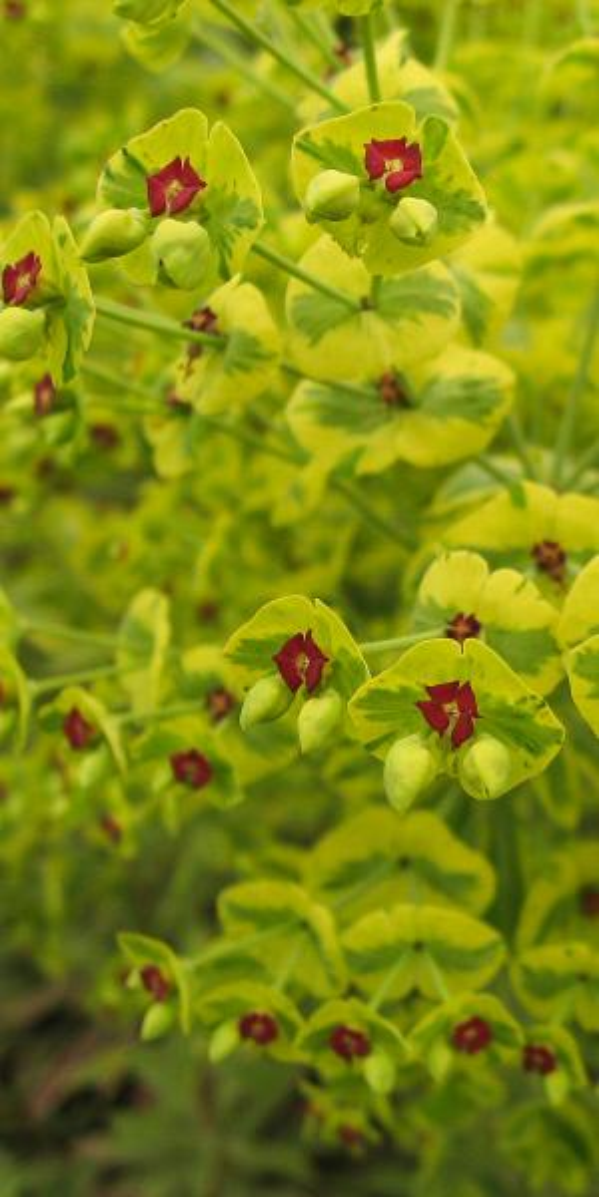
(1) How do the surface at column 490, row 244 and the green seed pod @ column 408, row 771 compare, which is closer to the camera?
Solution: Pretty sure it's the green seed pod @ column 408, row 771.
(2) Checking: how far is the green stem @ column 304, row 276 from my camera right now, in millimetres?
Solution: Around 190 millimetres.
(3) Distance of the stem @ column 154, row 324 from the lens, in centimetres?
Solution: 19.1 centimetres, roughly.
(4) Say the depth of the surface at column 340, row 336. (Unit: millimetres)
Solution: The surface at column 340, row 336 sits about 201 millimetres away.
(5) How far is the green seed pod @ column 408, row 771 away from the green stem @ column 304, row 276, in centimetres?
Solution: ~4.3 centimetres
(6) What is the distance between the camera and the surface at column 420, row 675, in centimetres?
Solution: Maybe 17.8 centimetres.
